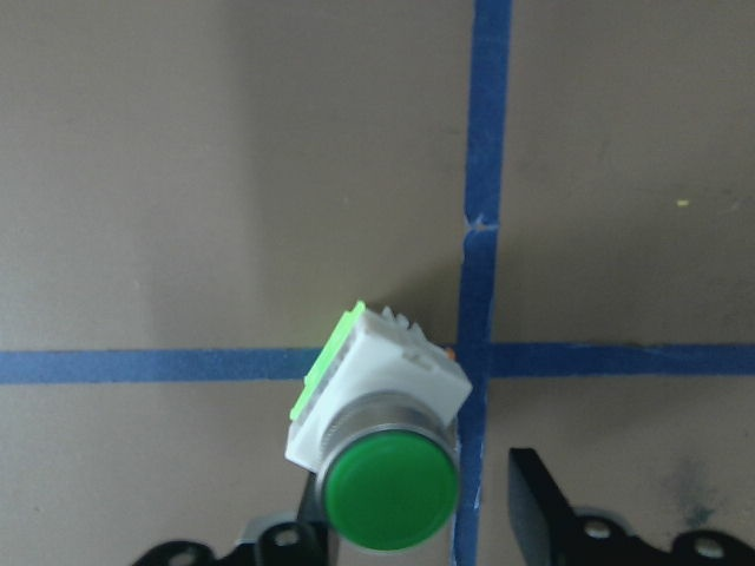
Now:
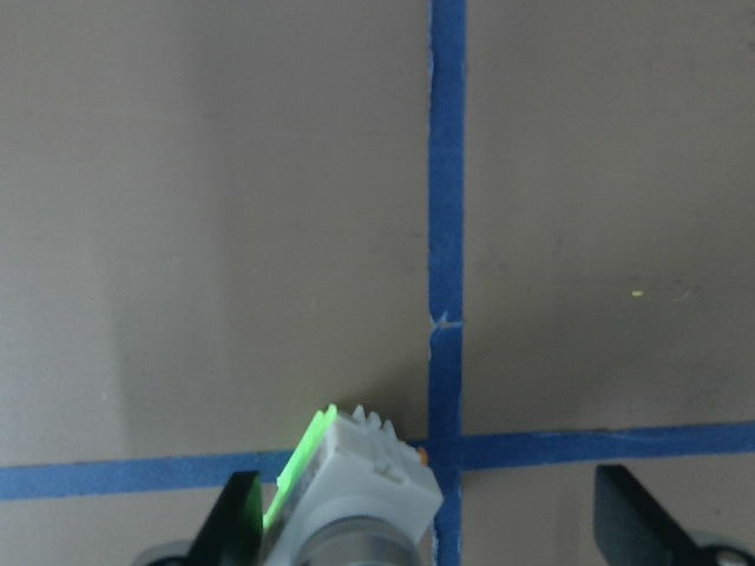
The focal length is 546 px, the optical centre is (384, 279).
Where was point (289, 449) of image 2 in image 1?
[318, 347]
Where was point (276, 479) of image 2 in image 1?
[304, 377]
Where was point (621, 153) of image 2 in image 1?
[678, 49]
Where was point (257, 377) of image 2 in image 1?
[288, 273]
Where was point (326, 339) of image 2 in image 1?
[357, 237]
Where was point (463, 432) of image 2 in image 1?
[492, 339]
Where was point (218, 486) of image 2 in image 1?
[247, 379]
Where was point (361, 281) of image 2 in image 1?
[396, 178]
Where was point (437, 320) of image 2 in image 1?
[472, 222]
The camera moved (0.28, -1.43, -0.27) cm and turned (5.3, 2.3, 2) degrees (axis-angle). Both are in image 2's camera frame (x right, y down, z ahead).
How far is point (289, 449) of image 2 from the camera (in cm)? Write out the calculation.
Same point in image 1: (318, 347)
Lens distortion: small
Without the rotation = (318, 347) rotated by (-5.3, -2.3, -2) degrees = (298, 402)
Shift in y = 402 - 449 = -47 px
Pixels from centre = 402 - 279 = 123 px
Depth = (focal length * move down - pixels from centre * move ahead) / shift = (546 * (-1.43) - 123 * (-0.27)) / (-47) = (-780.78 - (-33.21)) / (-47) = -747.57 / (-47) = 15.9 cm
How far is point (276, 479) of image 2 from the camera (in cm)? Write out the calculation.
Same point in image 1: (304, 377)
Lens distortion: small
Without the rotation = (304, 377) rotated by (-5.3, -2.3, -2) degrees = (284, 434)
Shift in y = 434 - 479 = -45 px
Pixels from centre = 434 - 279 = 155 px
Depth = (focal length * move down - pixels from centre * move ahead) / shift = (546 * (-1.43) - 155 * (-0.27)) / (-45) = (-780.78 - (-41.85)) / (-45) = -738.93 / (-45) = 16.4 cm
